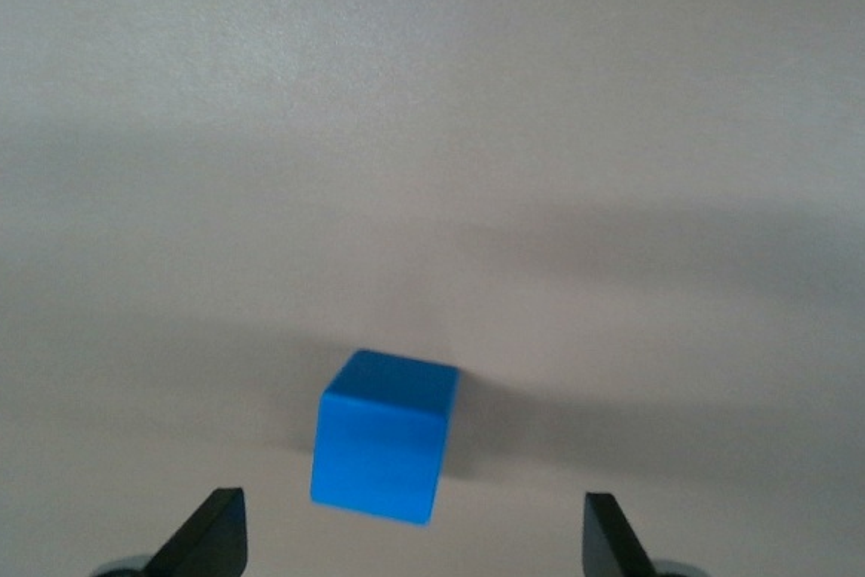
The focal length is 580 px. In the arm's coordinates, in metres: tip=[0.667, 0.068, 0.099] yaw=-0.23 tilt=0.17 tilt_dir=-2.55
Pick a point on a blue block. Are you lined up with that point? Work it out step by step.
Blue block: at (387, 405)
Where the gripper would land: (441, 433)
Gap right in the image ≈ -0.020 m
Gap up in the image ≈ 0.011 m
Image right, in the arm's axes = (cos(yaw), sin(yaw)) = (cos(-0.23), sin(-0.23)) = (0.974, -0.228)
Image up, in the arm's axes = (-sin(yaw), cos(yaw)) = (0.228, 0.974)
Move = gap right × image right + gap up × image up = -0.020 × (0.974, -0.228) + 0.011 × (0.228, 0.974) = (-0.017, 0.015) m
Target = tip + move = (0.667, 0.068) + (-0.017, 0.015) = (0.650, 0.083) m
Length of the move = √((-0.017)² + 0.015²) = 0.023 m
Lined up (within 0.02 m)? 0.023 ≥ 0.02, so no
